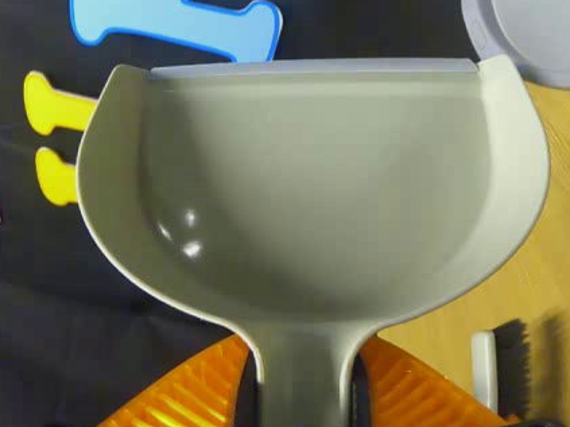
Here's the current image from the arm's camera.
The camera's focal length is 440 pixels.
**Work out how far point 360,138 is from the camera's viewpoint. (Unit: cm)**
Around 17.2 centimetres.

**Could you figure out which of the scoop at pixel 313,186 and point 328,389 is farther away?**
The scoop at pixel 313,186.

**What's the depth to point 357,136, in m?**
Around 0.173 metres.

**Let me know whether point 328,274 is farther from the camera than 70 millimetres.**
Yes.

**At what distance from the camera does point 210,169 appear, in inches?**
Around 6.9 inches.

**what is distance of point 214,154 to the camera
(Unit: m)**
Around 0.177 metres.

